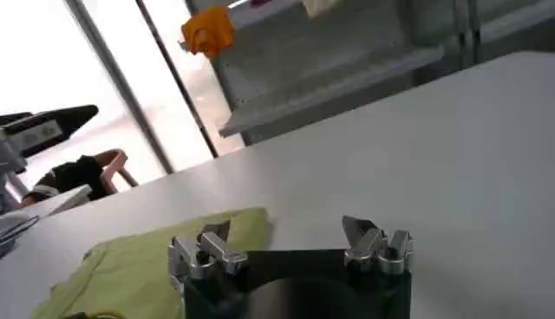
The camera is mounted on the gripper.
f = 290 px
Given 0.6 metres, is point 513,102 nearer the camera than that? yep
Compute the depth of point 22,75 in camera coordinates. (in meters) approx. 1.83 metres
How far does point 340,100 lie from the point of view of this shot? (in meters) approx. 1.43 metres
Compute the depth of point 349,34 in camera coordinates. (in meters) approx. 1.34 metres
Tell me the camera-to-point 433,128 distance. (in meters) approx. 0.40 metres
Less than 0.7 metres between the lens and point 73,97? nope
